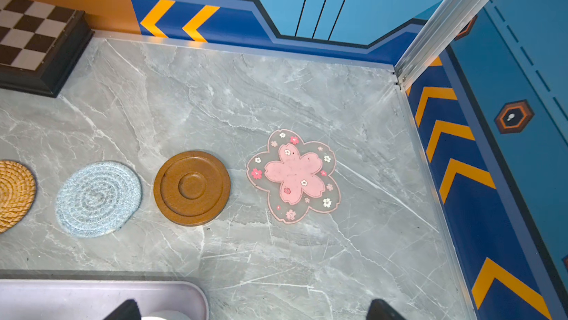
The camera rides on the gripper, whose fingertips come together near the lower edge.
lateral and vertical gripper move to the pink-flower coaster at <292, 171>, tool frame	right by 2.4 in, down by 2.8 in
